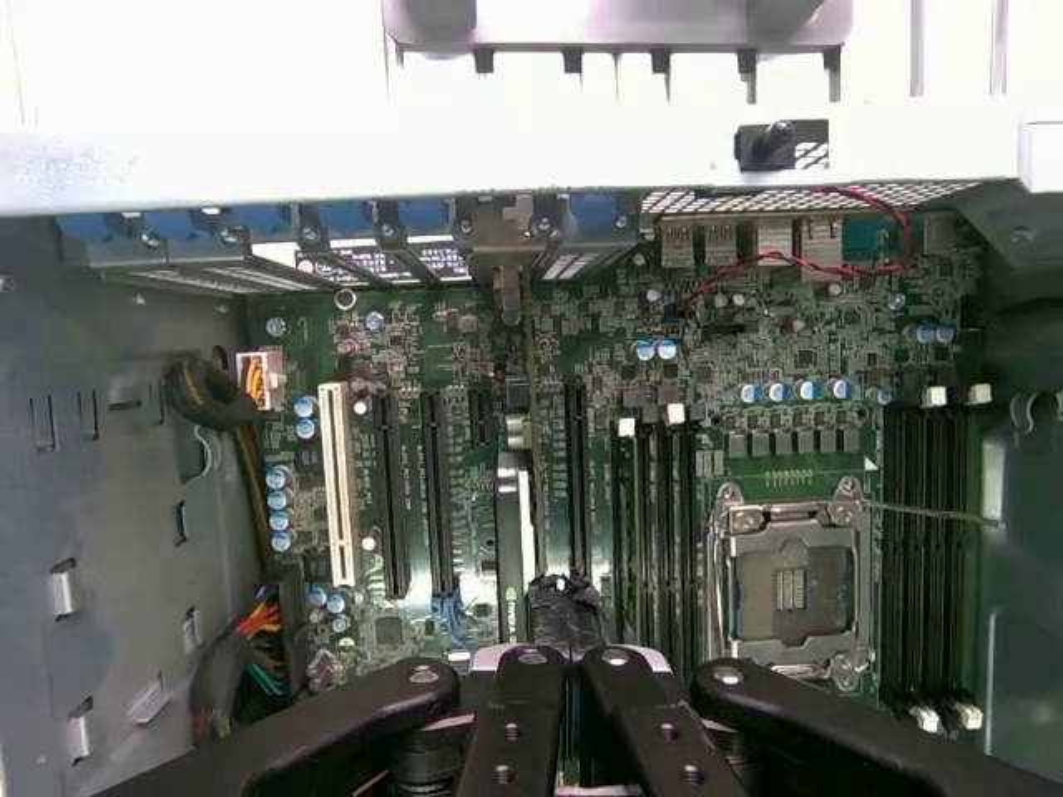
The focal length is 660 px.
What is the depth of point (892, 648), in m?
0.300
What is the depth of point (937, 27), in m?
0.297
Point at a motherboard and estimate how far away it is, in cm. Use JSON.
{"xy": [648, 444], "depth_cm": 28.5}
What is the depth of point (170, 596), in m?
0.216
